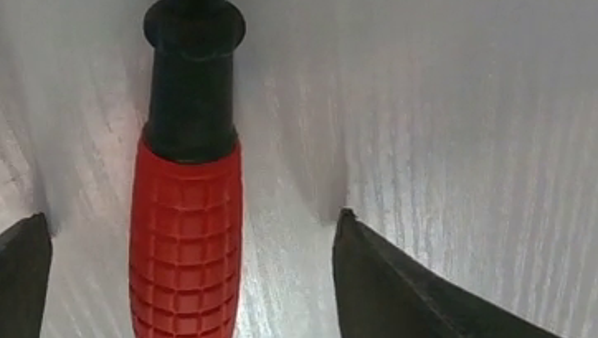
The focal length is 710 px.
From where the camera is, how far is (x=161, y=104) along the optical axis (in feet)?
0.389

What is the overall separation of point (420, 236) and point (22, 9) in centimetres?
9.6

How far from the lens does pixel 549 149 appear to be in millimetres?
151

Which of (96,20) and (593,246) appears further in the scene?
(593,246)

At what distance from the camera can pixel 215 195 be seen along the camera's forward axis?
12.6cm

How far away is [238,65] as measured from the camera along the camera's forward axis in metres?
0.130

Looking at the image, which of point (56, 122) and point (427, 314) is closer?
point (427, 314)

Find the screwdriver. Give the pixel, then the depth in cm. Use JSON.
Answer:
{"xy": [185, 254], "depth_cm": 13.1}

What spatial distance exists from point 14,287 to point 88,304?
0.052 meters

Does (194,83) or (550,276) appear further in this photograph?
(550,276)

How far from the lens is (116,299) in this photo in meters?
0.164

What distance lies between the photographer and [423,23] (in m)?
0.130

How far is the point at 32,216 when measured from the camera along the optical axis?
146 mm

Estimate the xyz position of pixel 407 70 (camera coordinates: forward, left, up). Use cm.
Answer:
(13.6, -1.9, 1.8)

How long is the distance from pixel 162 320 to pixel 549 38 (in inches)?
3.53

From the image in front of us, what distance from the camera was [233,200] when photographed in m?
0.130

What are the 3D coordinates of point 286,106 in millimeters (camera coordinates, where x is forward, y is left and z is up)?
(137, 3, 12)

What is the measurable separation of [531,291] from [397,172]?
2.05 inches
